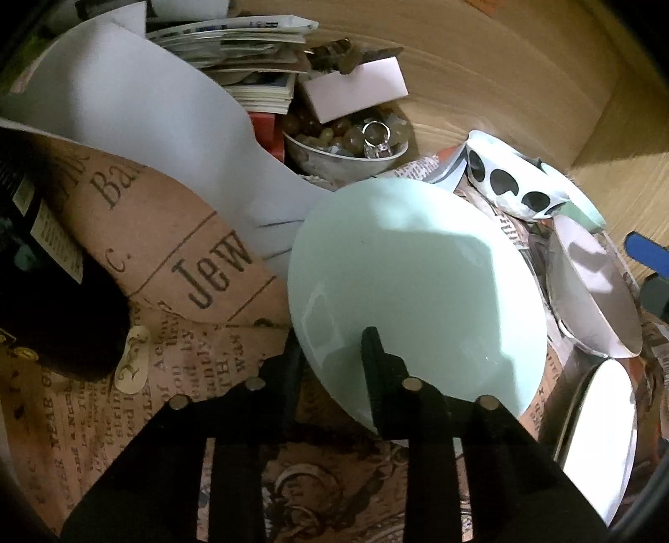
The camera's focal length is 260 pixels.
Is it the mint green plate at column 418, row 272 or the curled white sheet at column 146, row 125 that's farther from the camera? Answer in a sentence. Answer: Between the mint green plate at column 418, row 272 and the curled white sheet at column 146, row 125, the greater distance from the camera belongs to the mint green plate.
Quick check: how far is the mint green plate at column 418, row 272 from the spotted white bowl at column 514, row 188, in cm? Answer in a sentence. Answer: distance from the mint green plate at column 418, row 272 to the spotted white bowl at column 514, row 188 is roughly 14.5 cm
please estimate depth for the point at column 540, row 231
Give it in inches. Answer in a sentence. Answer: The depth of the point at column 540, row 231 is 8.8 in.
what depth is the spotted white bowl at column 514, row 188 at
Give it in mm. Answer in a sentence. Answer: The range from the camera to the spotted white bowl at column 514, row 188 is 190 mm.
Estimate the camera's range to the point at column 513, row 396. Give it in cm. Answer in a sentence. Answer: The point at column 513, row 396 is at a depth of 11.2 cm.
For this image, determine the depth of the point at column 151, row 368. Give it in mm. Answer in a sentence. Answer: The depth of the point at column 151, row 368 is 98 mm.
